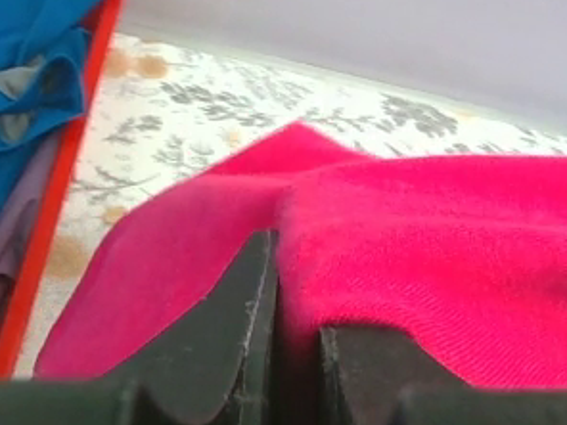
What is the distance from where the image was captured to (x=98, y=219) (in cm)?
60.0

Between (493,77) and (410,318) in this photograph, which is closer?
(410,318)

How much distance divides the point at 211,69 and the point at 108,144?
13.3 centimetres

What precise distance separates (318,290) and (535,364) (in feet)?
0.126

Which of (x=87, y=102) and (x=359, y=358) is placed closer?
(x=359, y=358)

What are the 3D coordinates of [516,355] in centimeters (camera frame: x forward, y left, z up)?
(12.0, -3.7, -2.3)

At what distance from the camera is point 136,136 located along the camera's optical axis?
650 mm

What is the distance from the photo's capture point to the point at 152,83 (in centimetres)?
68.4

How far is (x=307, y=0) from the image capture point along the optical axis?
69.5 cm

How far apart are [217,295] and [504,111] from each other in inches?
28.62

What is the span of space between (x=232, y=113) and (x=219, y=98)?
20 millimetres

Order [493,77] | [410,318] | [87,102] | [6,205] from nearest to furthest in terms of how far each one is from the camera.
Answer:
[410,318], [6,205], [87,102], [493,77]

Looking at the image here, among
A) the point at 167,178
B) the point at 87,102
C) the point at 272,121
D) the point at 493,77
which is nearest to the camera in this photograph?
the point at 87,102

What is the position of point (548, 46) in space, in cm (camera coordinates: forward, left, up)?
(71.9, -25.9, 16.2)

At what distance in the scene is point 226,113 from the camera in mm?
688

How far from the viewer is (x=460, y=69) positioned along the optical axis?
2.467 feet

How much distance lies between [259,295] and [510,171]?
0.066 m

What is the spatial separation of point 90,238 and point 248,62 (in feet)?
0.801

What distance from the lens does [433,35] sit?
717 millimetres

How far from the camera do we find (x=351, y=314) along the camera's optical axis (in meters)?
0.101

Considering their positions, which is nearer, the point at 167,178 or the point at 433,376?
the point at 433,376

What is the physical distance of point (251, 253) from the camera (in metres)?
0.129

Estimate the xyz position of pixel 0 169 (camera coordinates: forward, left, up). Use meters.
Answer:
(0.518, 0.194, 0.030)
